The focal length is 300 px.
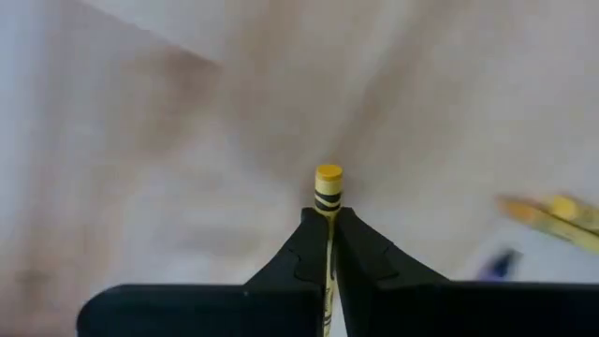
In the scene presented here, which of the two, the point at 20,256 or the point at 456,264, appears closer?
the point at 20,256

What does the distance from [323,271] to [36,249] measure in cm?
11.8

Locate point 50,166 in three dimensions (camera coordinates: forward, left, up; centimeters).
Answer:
(9.9, 8.3, 0.2)

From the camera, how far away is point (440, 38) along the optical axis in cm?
9.2

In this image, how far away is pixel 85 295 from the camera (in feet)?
0.42

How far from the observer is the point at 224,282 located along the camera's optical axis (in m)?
0.13

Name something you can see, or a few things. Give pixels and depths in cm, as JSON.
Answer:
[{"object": "yellow crayon", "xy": [327, 180], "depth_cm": 9.5}]

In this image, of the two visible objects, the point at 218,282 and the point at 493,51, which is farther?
the point at 218,282

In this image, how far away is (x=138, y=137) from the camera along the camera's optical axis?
0.10 metres

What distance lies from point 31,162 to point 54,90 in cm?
2.8

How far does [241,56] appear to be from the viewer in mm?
89

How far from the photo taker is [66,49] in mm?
83

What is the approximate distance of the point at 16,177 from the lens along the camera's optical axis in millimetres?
100

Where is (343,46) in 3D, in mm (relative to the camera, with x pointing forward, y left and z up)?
(90, -13, 37)

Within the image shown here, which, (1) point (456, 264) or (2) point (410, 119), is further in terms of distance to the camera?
(1) point (456, 264)

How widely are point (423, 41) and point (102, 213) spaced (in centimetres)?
12.4

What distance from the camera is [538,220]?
0.13 m

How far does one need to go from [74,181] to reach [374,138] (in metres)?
0.10
